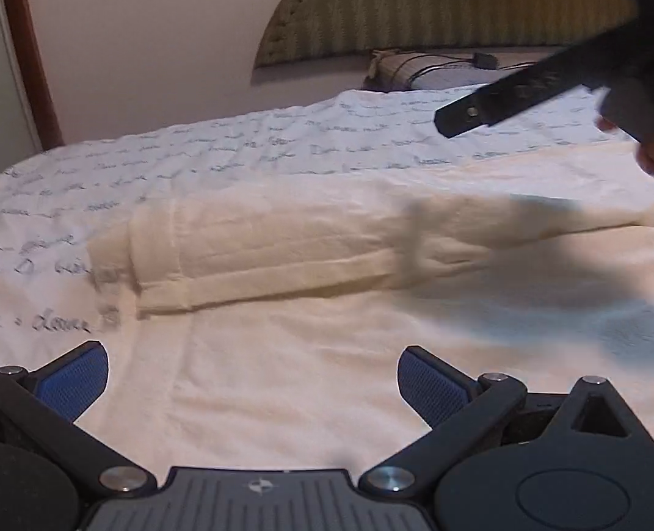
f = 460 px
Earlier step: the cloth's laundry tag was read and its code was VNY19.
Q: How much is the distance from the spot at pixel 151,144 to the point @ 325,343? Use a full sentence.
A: Measured in 3D, the distance from the spot at pixel 151,144 to the point @ 325,343 is 20 in.
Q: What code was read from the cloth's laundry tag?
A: VNY19
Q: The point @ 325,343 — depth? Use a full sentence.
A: The range from the camera to the point @ 325,343 is 11 in.
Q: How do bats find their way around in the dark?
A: Many bats make high-pitched calls and listen for the echoes that bounce back.
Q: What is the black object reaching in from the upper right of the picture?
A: Part of another gripper
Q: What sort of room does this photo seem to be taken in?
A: It seems to be a bedroom.
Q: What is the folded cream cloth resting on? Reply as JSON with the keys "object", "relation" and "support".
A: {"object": "folded cream cloth", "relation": "on", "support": "bed"}
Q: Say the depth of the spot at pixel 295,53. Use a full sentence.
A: The spot at pixel 295,53 sits 54 in from the camera.
